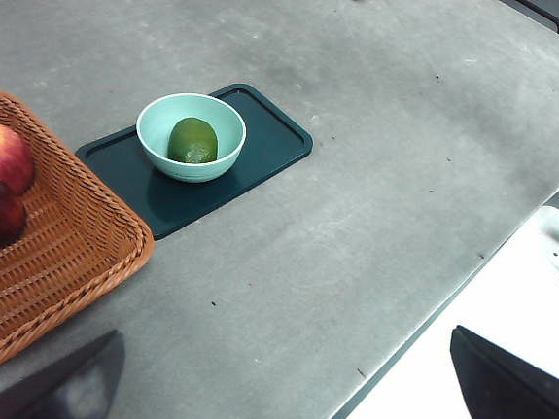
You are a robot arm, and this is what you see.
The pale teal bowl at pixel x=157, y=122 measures 12.2 cm across.
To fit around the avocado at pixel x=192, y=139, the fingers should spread 5.4 cm.
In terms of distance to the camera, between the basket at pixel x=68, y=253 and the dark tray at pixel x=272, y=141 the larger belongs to the dark tray.
